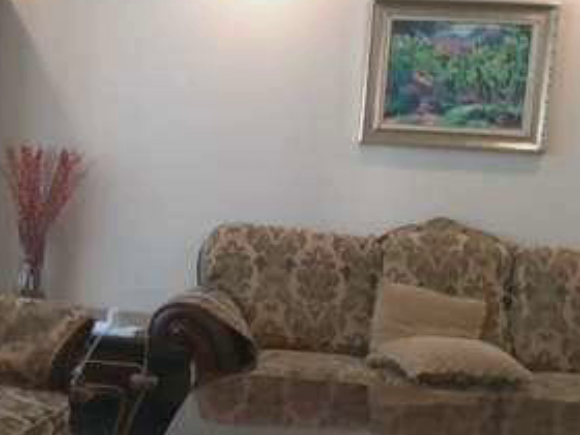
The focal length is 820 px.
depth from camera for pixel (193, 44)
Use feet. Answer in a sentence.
It's 12.6 feet away.
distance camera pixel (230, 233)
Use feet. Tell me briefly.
Roughly 11.7 feet.
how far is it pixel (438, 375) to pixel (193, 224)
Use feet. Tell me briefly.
4.8 feet or so.
